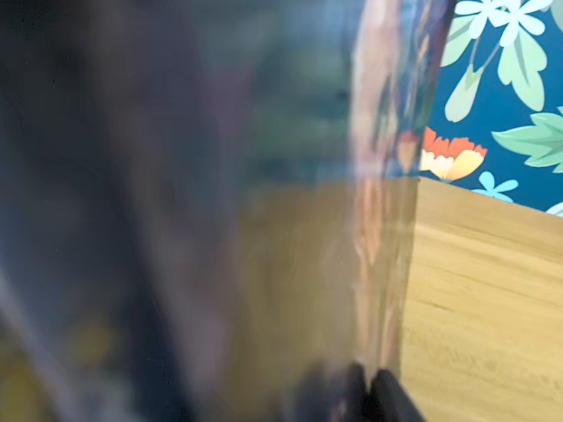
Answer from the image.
quick check: the spot at pixel (465, 268) or the spot at pixel (433, 135) closer to cam? The spot at pixel (465, 268).
How far is the spot at pixel (529, 122) from where the picture was taken? 30.1 cm.
Check which of the spot at pixel (537, 281) and the spot at pixel (455, 384) is farther from the camera. The spot at pixel (537, 281).
What's the camera depth reading for the spot at pixel (507, 148)? 31.5 cm.
Tell me how far it is between the spot at pixel (465, 268) and the spot at pixel (455, 384). 5.3 cm.
Estimate the distance from the camera to the spot at pixel (558, 52). 27.0 cm.
